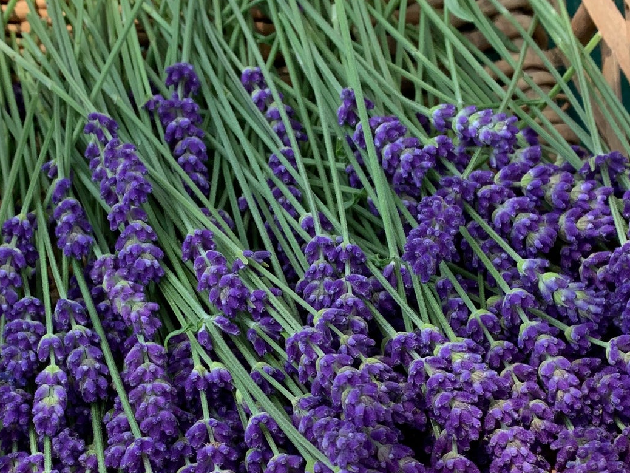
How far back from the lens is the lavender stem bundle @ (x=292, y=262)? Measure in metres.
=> It's about 0.534 metres away.
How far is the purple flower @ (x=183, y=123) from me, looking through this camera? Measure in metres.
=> Roughly 0.546 metres.
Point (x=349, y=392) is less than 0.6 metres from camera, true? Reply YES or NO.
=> YES
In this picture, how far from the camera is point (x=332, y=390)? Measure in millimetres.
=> It's about 474 millimetres away.
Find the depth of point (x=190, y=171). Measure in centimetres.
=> Around 55.2 centimetres.
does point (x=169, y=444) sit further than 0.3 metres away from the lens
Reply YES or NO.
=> YES
